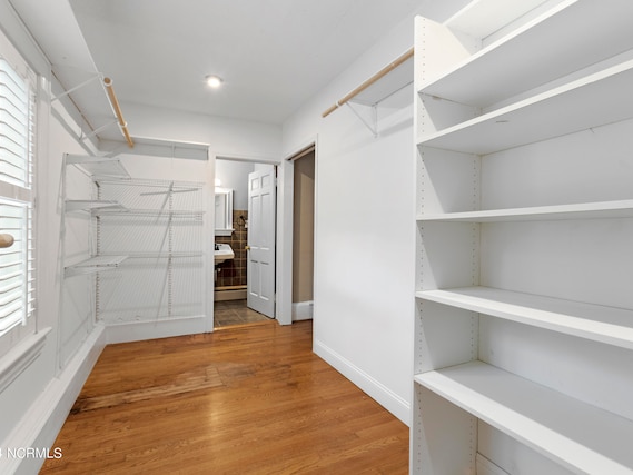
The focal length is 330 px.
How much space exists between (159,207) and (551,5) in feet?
11.7

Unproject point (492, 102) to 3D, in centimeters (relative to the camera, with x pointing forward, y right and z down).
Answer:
(149, 80, -61)

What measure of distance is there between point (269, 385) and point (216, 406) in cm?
43

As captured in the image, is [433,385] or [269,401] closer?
[433,385]

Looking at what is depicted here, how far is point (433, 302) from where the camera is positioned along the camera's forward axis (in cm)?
141

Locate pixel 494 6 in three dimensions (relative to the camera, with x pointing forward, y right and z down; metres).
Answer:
(1.32, 0.71, -0.93)

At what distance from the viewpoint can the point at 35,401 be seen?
173 centimetres

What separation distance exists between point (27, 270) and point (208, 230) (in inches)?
84.6

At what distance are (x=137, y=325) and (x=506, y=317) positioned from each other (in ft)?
11.8

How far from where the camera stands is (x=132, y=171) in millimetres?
3538

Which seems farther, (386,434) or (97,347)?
(97,347)

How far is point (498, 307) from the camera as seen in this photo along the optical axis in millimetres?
1141

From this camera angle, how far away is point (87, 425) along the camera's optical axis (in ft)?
6.51

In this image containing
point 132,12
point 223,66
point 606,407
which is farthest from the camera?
point 223,66

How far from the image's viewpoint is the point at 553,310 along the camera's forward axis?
1.10 meters

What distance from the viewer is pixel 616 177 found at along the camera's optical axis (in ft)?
3.64

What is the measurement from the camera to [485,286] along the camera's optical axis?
1.57 metres

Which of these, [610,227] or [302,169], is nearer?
[610,227]

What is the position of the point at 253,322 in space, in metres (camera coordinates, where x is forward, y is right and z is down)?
(4.21, -0.81, 1.08)

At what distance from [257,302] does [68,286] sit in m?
2.58

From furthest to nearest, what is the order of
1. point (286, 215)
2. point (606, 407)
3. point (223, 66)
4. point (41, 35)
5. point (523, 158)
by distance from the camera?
1. point (286, 215)
2. point (223, 66)
3. point (41, 35)
4. point (523, 158)
5. point (606, 407)

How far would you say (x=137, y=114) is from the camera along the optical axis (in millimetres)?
3457

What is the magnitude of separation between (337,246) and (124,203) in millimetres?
2341
